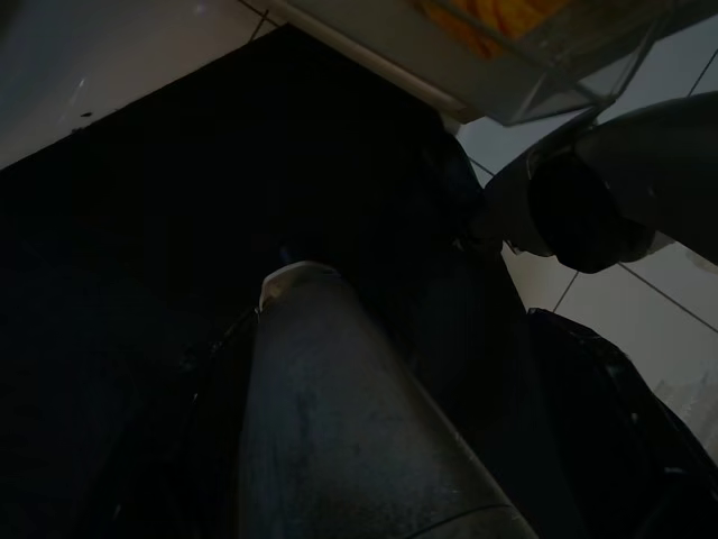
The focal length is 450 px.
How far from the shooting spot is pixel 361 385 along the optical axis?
13.0cm

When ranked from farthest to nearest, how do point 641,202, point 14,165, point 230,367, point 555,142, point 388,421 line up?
1. point 14,165
2. point 555,142
3. point 641,202
4. point 388,421
5. point 230,367

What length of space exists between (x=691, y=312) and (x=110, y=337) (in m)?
0.904

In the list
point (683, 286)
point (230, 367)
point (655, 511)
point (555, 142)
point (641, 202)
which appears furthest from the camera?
point (683, 286)

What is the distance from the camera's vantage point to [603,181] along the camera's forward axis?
273mm

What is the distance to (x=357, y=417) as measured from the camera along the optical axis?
0.392 ft

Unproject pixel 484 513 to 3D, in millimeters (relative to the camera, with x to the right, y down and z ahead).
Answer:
(25, 49, 90)

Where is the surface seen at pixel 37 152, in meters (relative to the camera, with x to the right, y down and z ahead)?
(-0.398, -0.148, 0.544)

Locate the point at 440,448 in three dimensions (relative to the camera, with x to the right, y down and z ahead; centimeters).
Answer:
(1.9, 4.2, 10.5)

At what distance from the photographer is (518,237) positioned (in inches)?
15.41

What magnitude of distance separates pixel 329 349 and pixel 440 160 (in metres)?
0.512

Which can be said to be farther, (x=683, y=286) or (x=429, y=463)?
(x=683, y=286)

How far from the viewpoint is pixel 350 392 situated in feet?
0.420

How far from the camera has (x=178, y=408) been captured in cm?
7.4

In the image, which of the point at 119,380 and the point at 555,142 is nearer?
the point at 555,142

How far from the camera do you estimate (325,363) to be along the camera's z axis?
0.464 feet

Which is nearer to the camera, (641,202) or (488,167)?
(641,202)

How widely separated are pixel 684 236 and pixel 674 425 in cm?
20.2

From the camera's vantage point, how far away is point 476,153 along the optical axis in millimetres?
645

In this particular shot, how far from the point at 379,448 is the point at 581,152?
0.818ft

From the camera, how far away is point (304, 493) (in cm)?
10.3

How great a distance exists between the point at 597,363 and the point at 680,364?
0.845m

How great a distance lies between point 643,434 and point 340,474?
6.5 cm
